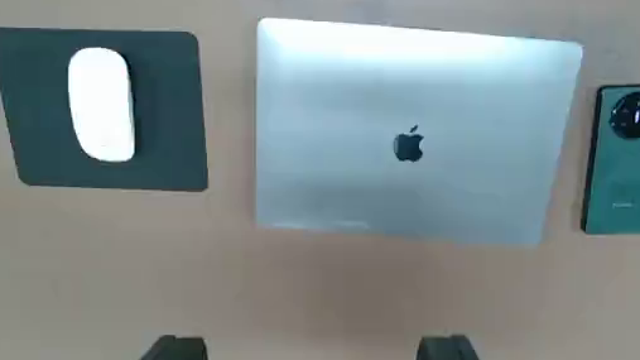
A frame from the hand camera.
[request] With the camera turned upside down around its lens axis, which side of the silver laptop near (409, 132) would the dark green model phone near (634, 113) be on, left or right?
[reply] left
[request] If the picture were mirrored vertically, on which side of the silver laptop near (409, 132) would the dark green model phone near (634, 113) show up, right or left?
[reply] right
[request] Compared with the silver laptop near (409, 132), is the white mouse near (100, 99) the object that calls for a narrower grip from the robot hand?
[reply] yes
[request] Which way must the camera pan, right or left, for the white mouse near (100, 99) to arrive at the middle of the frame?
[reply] left
